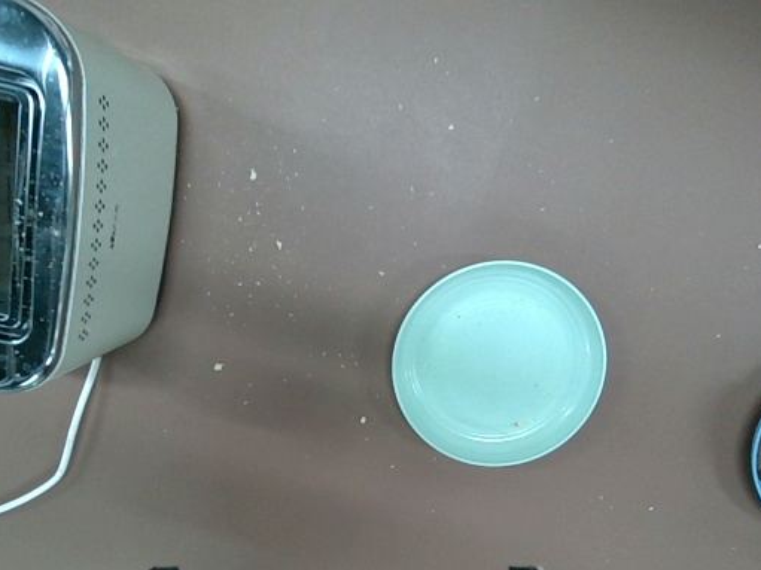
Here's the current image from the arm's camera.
Operator: Which has the larger distance to the camera, the plate at (501, 357) or the toaster?
Robot: the plate
Operator: Give the 3D distance separating the plate at (501, 357) and the toaster at (40, 134). A rough figure will do.
Robot: 403 millimeters
Operator: I'm wondering whether the plate at (501, 357) is less wide than 80 millimeters. Yes or no?
Robot: no
